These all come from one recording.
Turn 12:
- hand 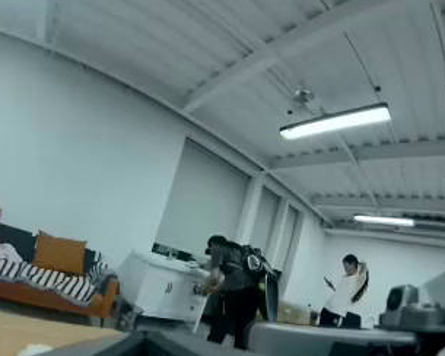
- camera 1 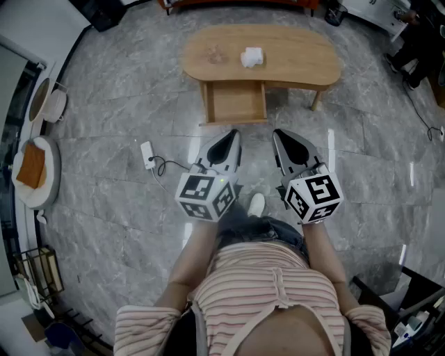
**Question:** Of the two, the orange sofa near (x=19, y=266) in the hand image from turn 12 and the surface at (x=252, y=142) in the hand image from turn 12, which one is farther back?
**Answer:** the surface at (x=252, y=142) in the hand image from turn 12

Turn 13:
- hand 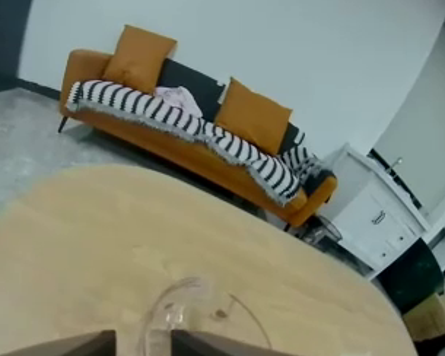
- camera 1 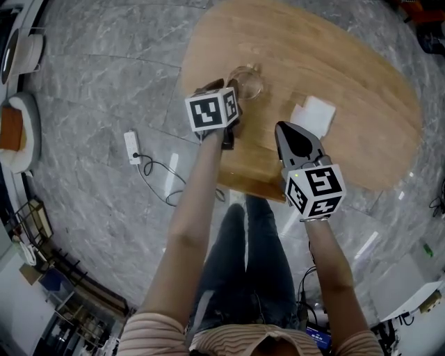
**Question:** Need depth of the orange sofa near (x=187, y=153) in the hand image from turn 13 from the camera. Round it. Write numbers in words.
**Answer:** one hundred twenty centimetres

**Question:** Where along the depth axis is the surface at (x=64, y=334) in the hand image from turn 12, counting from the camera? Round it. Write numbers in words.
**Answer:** sixty-one centimetres

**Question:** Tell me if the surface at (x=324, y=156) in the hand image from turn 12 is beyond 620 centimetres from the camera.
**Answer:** nope

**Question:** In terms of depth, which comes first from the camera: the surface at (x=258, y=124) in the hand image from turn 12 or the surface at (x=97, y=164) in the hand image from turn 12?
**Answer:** the surface at (x=97, y=164) in the hand image from turn 12

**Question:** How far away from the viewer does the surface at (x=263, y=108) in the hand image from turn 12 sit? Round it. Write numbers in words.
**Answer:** two hundred eighty-nine centimetres

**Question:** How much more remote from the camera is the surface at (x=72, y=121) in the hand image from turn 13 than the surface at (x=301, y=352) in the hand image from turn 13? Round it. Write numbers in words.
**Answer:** one hundred thirteen centimetres

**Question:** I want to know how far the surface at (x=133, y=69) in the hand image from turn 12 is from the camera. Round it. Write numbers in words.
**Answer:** two hundred forty-five centimetres

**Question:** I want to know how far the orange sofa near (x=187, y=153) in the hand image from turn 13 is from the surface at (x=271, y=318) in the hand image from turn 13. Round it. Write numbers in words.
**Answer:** one hundred three centimetres

